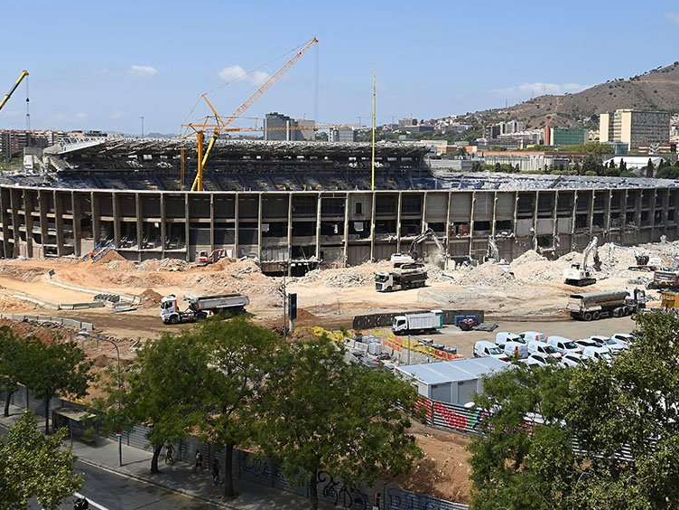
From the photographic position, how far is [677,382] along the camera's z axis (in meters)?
20.7

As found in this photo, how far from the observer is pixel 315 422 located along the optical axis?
29.5 m

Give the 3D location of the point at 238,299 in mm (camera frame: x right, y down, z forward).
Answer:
(-7338, 3262, 61274)

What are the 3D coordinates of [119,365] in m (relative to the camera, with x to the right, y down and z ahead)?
(-10.40, 5.23, 39.73)

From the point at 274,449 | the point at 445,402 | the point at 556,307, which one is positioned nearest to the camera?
the point at 274,449

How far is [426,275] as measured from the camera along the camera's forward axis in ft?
254

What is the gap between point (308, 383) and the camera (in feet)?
99.2

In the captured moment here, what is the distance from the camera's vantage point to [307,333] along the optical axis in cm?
5421

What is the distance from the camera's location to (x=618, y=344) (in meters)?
51.5

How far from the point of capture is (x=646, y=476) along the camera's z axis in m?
19.9

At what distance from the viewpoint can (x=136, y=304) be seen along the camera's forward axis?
66.5 meters

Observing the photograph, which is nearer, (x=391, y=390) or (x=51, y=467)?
(x=51, y=467)

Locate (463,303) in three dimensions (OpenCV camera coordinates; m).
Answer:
(10.14, 3.95, 68.81)

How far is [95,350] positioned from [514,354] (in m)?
24.9

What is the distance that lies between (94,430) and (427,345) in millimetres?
21491

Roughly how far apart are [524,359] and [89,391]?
2353 cm

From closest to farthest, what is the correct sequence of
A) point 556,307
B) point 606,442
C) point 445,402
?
point 606,442
point 445,402
point 556,307

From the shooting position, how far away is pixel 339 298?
233ft

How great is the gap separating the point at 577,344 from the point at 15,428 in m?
36.0

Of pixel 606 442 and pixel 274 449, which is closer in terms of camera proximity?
pixel 606 442

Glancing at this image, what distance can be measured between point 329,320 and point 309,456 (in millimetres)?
32293

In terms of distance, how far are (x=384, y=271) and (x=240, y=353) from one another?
157 ft

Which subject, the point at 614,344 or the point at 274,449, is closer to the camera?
the point at 274,449
